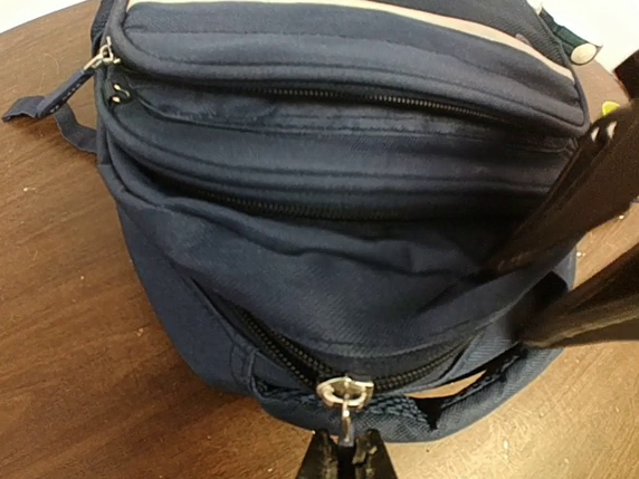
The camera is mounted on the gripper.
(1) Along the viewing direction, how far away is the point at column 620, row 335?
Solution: Roughly 3.5 in from the viewpoint.
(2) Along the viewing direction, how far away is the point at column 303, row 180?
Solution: Roughly 3.9 in from the viewpoint.
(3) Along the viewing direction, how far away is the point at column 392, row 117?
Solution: Roughly 4.2 in from the viewpoint.
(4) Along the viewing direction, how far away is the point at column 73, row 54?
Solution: Roughly 11.0 in from the viewpoint.
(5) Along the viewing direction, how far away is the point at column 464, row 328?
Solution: Roughly 3.7 in from the viewpoint.
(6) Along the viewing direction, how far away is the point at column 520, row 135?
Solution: Roughly 4.8 in from the viewpoint.
